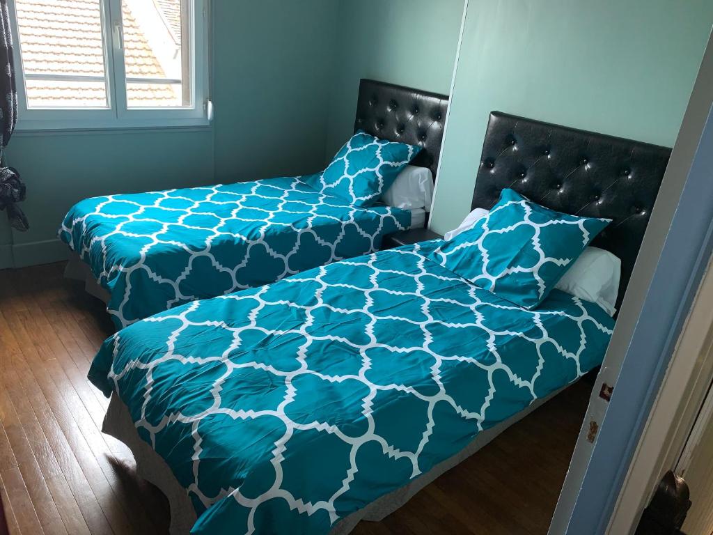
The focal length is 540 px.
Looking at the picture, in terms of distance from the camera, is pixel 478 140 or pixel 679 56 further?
pixel 478 140

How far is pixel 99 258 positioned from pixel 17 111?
40.8 inches

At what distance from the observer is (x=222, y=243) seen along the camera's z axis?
8.48 feet

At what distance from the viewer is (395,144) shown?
3.30 metres

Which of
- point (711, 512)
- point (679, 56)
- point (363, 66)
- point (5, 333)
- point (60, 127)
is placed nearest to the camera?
point (711, 512)

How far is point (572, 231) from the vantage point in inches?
91.4

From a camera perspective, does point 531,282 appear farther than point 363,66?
No

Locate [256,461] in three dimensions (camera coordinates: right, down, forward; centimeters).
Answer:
(-25, 49, 137)

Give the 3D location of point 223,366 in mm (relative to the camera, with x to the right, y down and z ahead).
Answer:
(-421, 315, 1704)

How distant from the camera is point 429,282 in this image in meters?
2.42

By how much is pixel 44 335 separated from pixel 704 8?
316 cm

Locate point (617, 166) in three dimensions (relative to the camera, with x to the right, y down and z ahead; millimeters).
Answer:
(1132, -436, 2326)

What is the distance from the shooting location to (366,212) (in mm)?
3076

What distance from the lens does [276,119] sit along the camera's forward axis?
385 cm

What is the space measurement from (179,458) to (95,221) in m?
1.63

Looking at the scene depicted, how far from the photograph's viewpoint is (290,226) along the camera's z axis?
280 centimetres

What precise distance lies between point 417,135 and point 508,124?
0.75 meters

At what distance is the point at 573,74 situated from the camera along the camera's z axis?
8.06 ft

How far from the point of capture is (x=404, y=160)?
3236 mm

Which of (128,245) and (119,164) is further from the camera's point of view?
(119,164)

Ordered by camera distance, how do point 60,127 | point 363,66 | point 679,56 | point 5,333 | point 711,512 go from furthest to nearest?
1. point 363,66
2. point 60,127
3. point 5,333
4. point 679,56
5. point 711,512

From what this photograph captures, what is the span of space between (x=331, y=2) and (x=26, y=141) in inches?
84.8

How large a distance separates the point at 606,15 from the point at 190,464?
238cm
